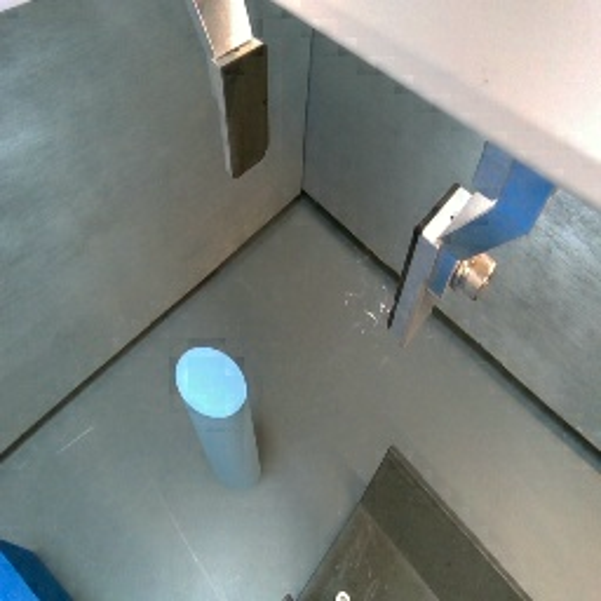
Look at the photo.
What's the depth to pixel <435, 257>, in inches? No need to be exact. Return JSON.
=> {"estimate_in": 4}
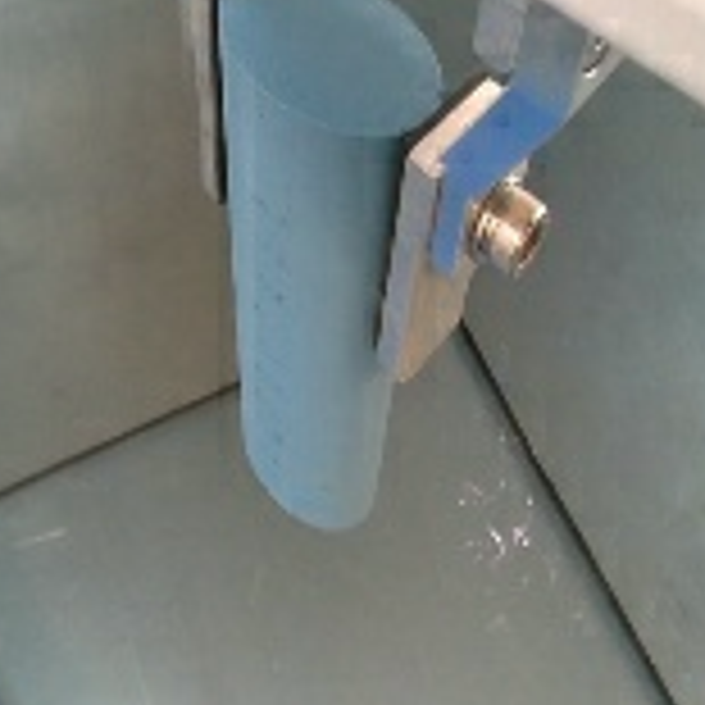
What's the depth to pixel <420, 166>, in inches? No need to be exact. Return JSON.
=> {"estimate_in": 4}
